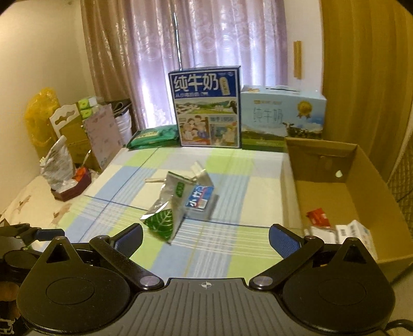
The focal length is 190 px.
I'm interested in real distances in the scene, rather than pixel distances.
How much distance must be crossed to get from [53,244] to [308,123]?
635 mm

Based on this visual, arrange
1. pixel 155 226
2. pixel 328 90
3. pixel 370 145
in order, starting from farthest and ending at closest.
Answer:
pixel 370 145, pixel 328 90, pixel 155 226

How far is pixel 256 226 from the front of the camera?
0.40m

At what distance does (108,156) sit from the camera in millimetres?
1338

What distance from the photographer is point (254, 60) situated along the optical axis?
1.21m

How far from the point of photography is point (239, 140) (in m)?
0.64

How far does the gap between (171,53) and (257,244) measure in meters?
1.50

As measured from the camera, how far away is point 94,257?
0.241 feet

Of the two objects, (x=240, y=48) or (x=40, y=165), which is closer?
(x=40, y=165)

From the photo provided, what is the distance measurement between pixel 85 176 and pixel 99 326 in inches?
49.40

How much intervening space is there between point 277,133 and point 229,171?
0.20 meters

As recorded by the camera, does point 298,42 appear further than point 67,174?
No

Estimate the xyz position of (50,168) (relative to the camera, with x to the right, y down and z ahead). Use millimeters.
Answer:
(-985, -68, 937)

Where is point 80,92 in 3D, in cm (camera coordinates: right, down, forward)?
(-132.0, -91.6, 158.1)

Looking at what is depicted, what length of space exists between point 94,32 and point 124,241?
2104mm

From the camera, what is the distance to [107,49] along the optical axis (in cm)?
134.4

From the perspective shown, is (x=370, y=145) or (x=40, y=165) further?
(x=40, y=165)

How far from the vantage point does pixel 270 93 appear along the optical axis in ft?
1.70

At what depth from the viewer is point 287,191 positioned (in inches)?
14.39

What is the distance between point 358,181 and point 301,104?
0.28m

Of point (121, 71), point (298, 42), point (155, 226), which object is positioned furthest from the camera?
point (121, 71)

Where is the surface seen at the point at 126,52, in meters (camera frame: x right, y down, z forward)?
(-0.677, -1.092, 1.311)

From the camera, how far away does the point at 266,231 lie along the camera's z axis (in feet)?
1.26
